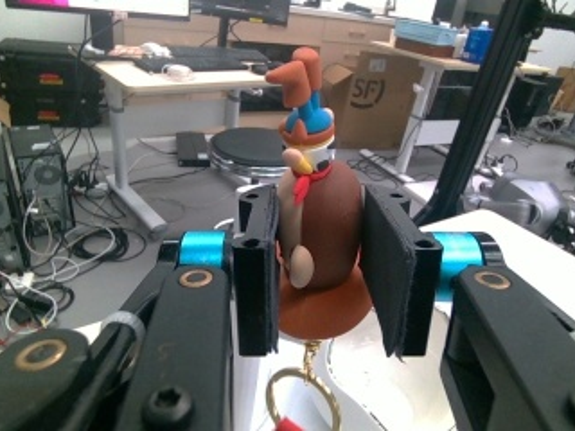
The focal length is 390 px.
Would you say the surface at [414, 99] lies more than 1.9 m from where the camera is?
yes
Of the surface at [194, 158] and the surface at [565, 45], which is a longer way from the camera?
the surface at [565, 45]
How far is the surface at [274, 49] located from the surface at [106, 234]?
1.64 m
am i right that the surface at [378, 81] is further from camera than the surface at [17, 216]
yes
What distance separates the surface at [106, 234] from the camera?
1.58 m
